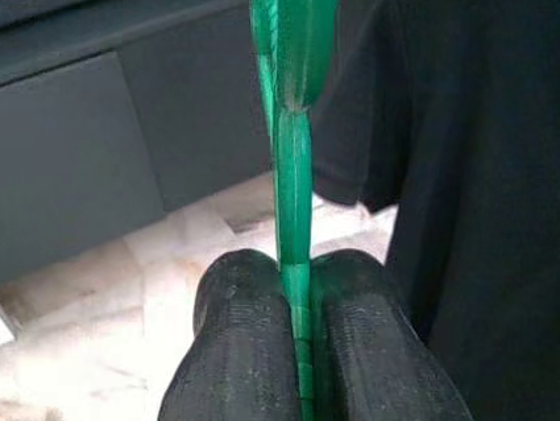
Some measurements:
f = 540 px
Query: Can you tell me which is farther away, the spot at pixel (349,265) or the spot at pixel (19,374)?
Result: spot at pixel (19,374)
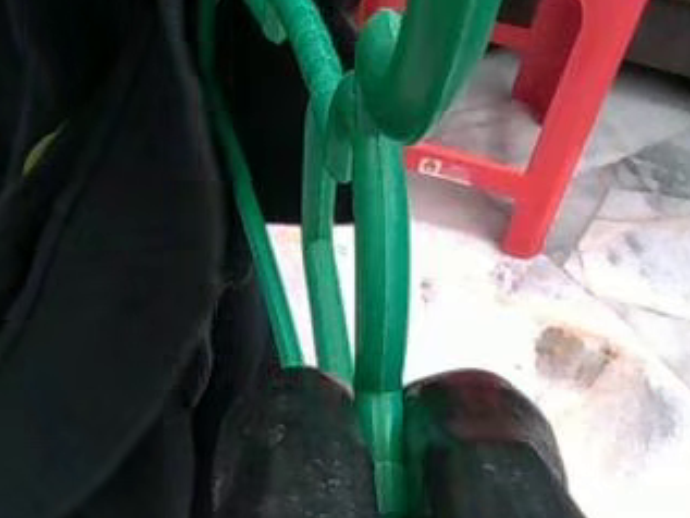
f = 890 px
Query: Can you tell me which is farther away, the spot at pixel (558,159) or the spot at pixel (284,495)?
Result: spot at pixel (558,159)
